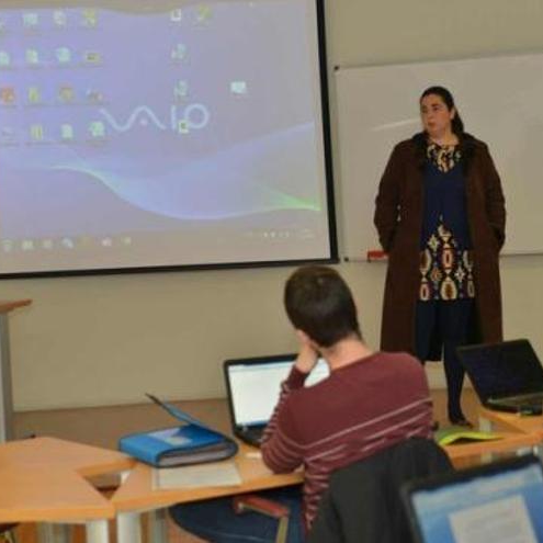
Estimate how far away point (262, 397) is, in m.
3.402
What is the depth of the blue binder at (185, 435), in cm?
312.7
